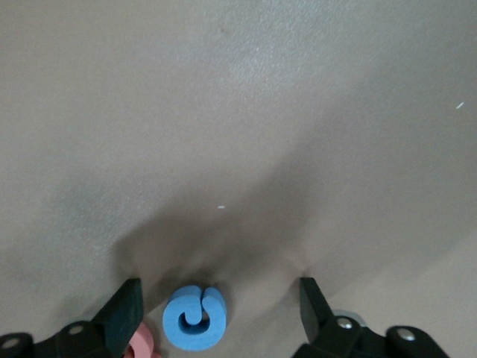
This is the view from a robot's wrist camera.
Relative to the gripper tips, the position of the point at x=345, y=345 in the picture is lower.
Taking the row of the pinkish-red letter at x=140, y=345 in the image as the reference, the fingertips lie above it.
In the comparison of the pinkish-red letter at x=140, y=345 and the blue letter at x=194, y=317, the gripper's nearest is the blue letter.
